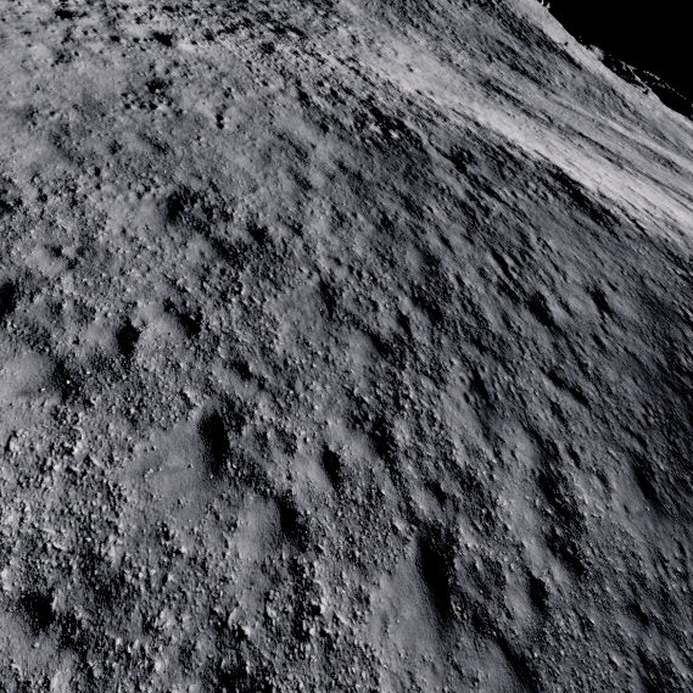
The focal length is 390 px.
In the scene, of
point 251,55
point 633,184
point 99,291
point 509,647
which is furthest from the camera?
point 633,184

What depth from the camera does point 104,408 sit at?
5.86 metres

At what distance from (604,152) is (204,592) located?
41074 millimetres

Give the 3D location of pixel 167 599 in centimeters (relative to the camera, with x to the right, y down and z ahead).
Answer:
(-228, 323, 477)

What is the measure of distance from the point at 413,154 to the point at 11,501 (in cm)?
1611

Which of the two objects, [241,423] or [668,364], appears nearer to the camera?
[241,423]

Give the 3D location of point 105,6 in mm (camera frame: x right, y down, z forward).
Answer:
(-9300, -13020, 15407)

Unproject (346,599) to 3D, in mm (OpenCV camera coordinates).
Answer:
(-8, 3666, 5468)

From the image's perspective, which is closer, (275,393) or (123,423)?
(123,423)

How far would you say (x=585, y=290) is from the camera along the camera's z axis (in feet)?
42.6

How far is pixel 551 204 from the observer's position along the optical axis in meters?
17.1

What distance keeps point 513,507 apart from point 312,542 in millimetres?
3967

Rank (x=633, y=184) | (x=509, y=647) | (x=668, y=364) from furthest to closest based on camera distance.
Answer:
(x=633, y=184) > (x=668, y=364) > (x=509, y=647)

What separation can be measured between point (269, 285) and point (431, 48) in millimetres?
43824

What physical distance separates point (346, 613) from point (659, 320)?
45.0 feet

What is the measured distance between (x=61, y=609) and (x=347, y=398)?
198 inches

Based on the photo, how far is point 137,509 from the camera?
5230 millimetres

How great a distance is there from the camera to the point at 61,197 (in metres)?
8.02

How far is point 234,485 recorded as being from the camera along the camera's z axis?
5859 millimetres

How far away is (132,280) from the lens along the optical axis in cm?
740

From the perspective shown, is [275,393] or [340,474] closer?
[340,474]

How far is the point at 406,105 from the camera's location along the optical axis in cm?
2066

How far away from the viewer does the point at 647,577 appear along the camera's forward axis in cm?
726
